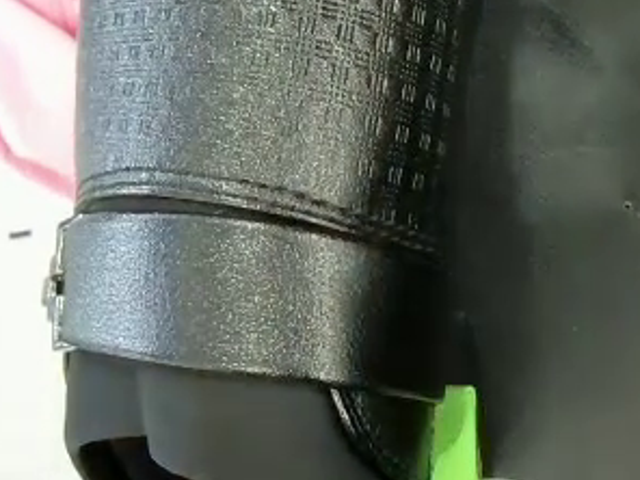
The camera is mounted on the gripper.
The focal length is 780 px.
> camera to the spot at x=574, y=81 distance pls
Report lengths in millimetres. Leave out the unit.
169
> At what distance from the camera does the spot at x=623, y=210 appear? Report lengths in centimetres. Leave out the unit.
17.5
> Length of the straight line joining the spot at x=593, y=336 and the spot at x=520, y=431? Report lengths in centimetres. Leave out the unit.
3.8
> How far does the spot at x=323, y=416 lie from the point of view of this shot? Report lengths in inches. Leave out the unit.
4.0
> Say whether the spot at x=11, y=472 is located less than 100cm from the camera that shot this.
no
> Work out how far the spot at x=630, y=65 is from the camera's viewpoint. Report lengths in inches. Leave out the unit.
6.4
